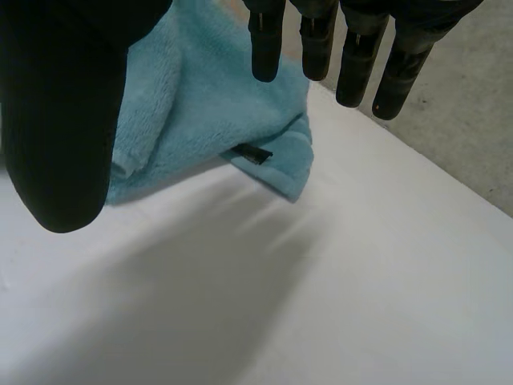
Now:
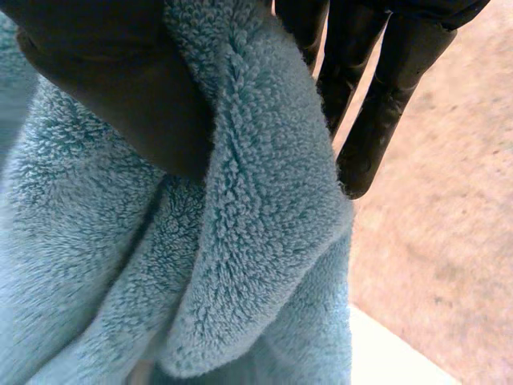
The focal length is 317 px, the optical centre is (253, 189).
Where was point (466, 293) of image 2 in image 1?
out of view
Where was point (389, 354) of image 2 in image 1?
[474, 209]
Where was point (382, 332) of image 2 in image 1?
[468, 190]
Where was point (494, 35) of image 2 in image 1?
out of view
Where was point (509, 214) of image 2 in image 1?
out of view
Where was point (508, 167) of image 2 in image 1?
out of view
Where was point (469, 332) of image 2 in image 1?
out of view
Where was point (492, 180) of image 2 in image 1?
out of view
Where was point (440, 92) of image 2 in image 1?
out of view
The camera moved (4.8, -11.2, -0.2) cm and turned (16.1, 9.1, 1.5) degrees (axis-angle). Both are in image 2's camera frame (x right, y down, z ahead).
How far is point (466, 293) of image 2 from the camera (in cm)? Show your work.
Match in image 1: out of view, so can't triangulate
Estimated depth ~ 54.1 cm
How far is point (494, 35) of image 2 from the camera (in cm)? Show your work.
Match in image 1: out of view, so can't triangulate
Estimated depth ~ 49.7 cm
